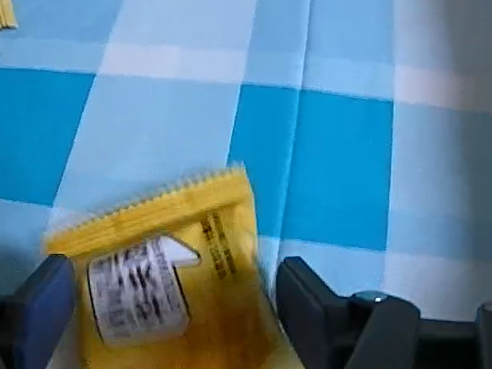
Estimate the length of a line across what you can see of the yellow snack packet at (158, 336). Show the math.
Real size ≈ 4.7 cm
Edge pixels: (81, 366), (266, 297)
Size in pixels = √((266 − 81)² + (366 − 297)²) = 197 px
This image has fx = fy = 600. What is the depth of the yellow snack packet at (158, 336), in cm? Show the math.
Distance = focal length × real size ÷ size in pixels = 600 × 4.7 ÷ 197 = 14.3 cm
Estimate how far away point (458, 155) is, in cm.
18.6
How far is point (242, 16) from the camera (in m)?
0.229
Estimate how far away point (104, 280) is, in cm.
14.1
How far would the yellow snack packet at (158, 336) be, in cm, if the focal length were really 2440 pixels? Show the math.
Distance = focal length × real size ÷ size in pixels = 2440 × 4.7 ÷ 197 = 58.2 cm
